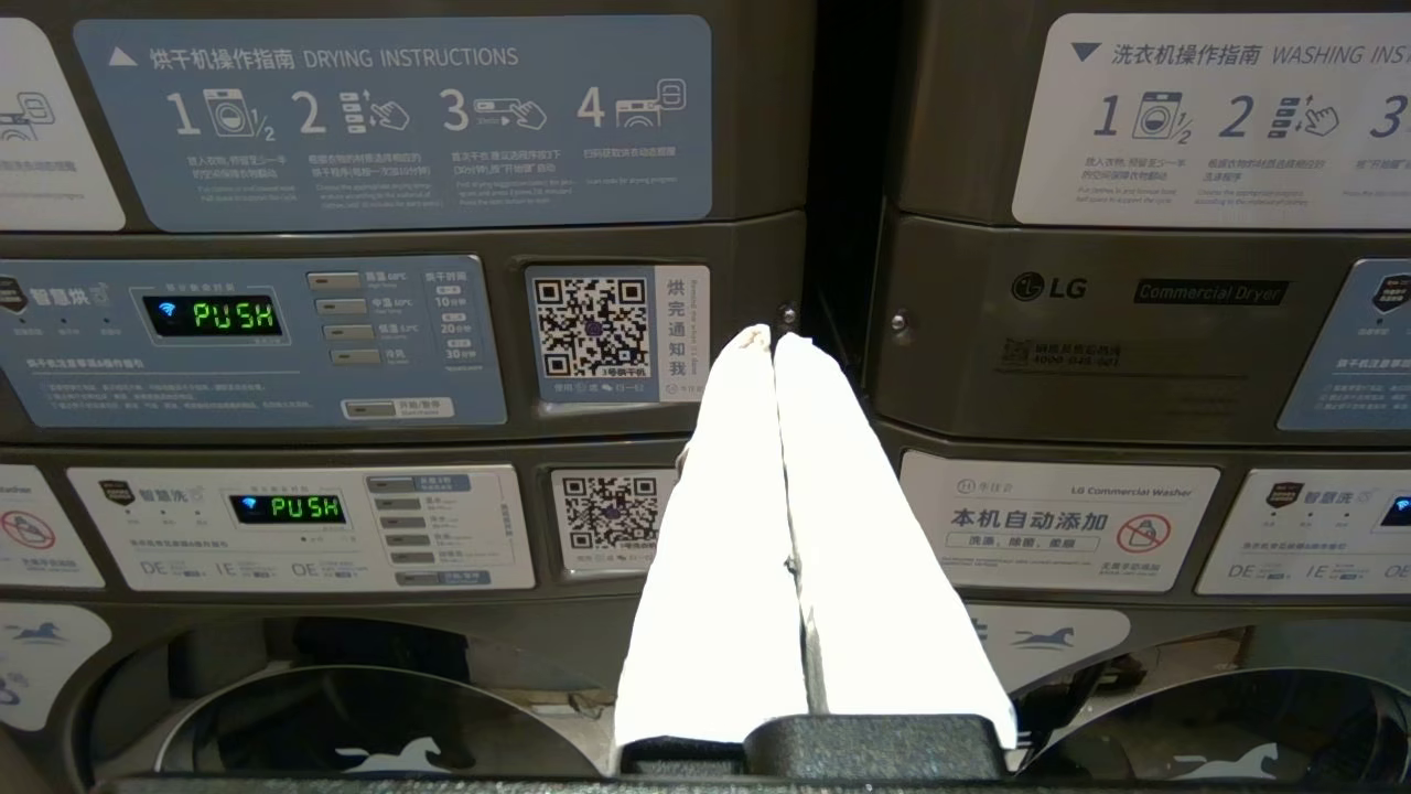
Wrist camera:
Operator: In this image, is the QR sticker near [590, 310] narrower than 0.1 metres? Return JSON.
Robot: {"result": true}
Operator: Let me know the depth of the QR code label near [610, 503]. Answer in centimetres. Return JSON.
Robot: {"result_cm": 47.7}
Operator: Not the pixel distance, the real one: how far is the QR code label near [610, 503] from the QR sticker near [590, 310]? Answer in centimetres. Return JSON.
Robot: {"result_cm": 13.8}
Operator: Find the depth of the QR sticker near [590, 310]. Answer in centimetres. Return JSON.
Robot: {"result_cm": 40.5}
